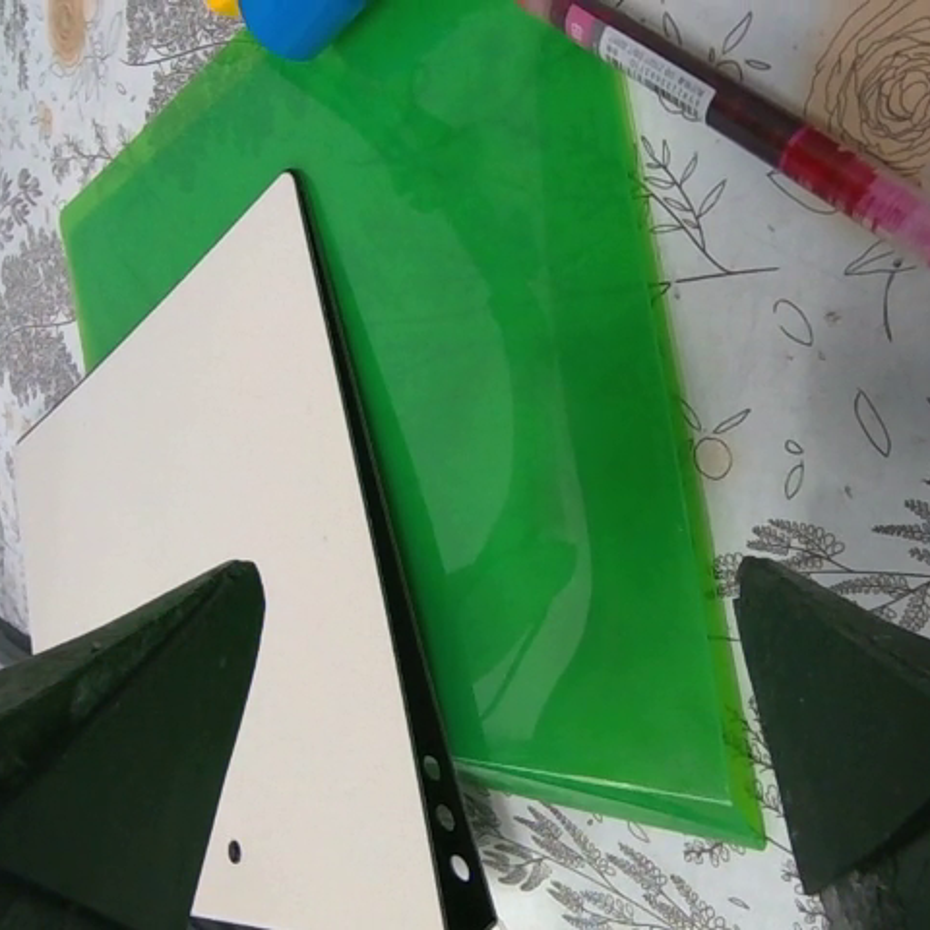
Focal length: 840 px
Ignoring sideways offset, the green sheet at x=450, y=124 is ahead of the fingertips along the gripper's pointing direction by 13 centimetres.
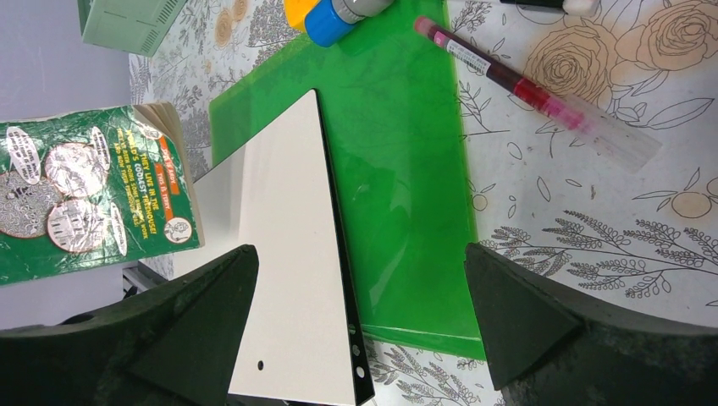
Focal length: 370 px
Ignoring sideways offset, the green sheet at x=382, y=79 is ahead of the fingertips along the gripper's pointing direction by 14 centimetres.
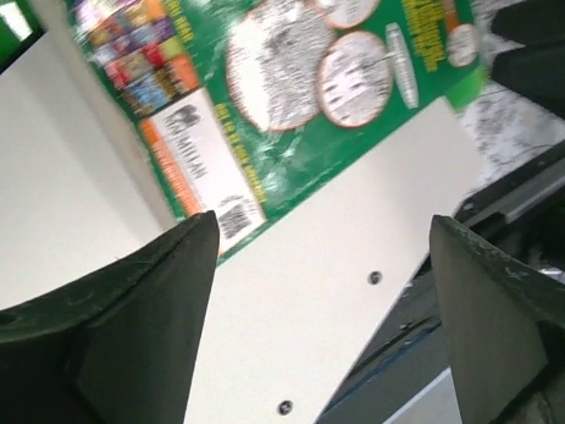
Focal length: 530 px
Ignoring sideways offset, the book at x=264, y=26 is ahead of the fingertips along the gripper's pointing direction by 9 centimetres.
